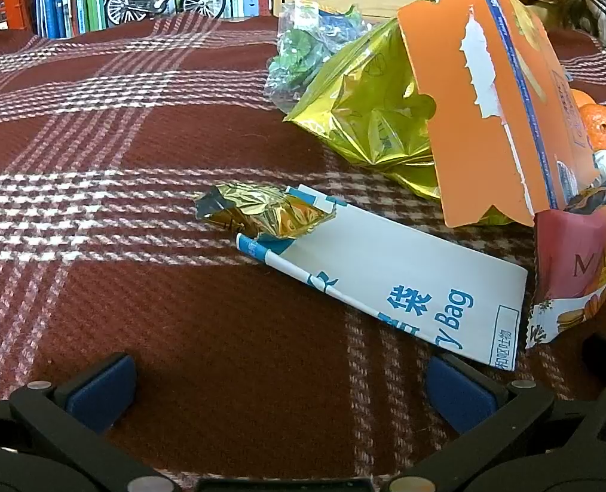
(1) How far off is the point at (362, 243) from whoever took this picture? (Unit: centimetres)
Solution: The depth is 19.7 centimetres.
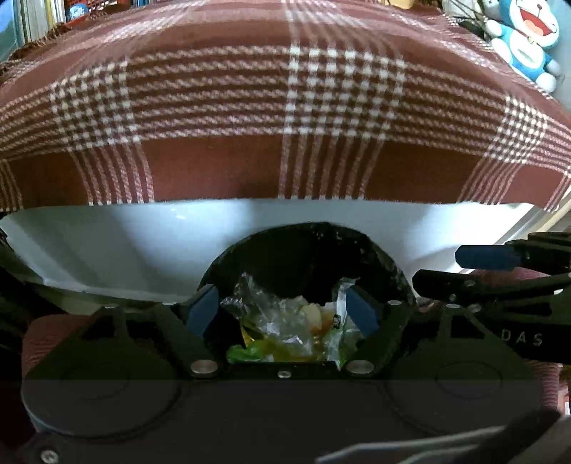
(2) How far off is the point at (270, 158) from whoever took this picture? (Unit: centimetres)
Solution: The depth is 22.6 centimetres.
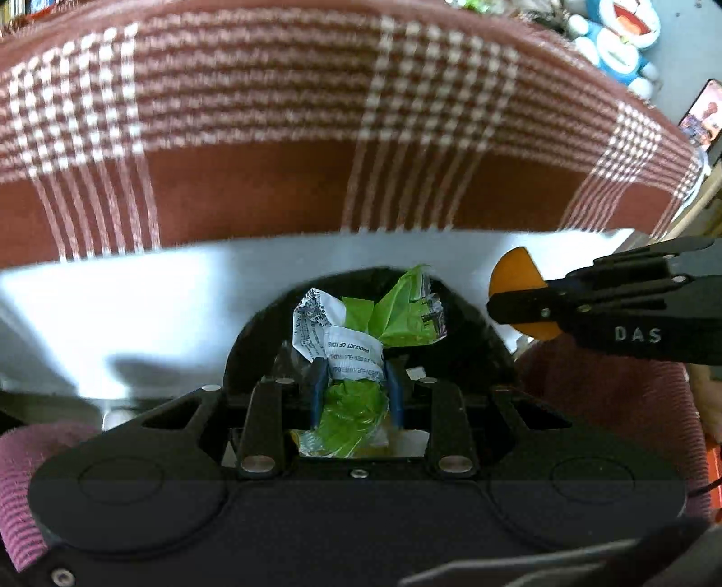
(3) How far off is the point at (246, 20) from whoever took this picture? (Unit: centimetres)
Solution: The depth is 11.5 centimetres.
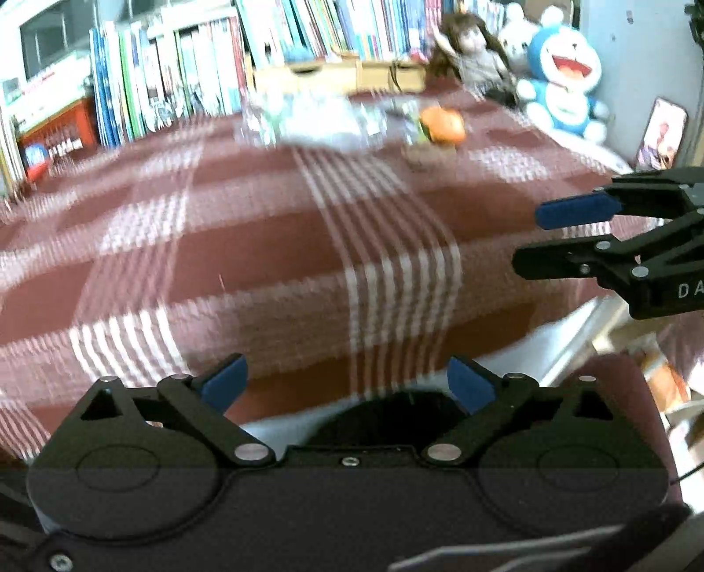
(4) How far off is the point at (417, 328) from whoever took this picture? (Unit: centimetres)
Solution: The depth is 26.4 centimetres.
